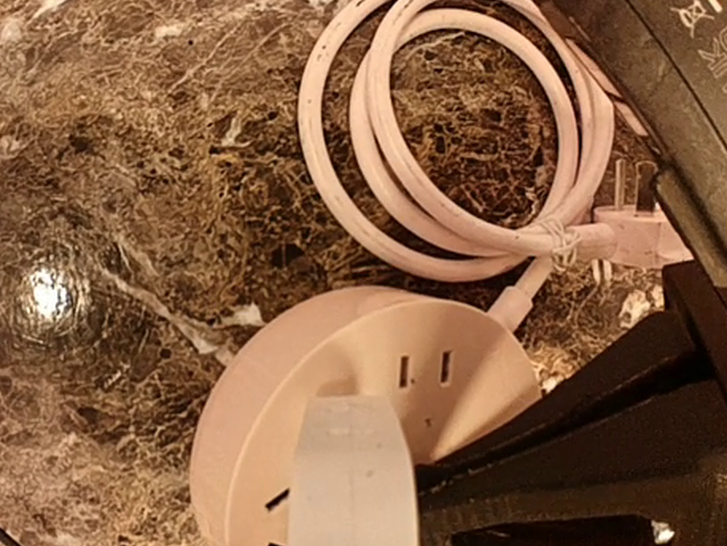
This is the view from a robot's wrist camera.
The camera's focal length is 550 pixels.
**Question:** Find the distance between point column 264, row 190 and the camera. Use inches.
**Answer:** 6.4 in

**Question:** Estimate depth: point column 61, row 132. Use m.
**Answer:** 0.146 m

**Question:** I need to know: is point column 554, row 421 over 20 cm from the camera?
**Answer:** Nope

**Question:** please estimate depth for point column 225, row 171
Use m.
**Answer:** 0.158 m

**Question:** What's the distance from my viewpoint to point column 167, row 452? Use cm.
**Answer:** 15.5 cm

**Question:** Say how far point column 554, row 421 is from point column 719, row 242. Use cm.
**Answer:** 5.9 cm

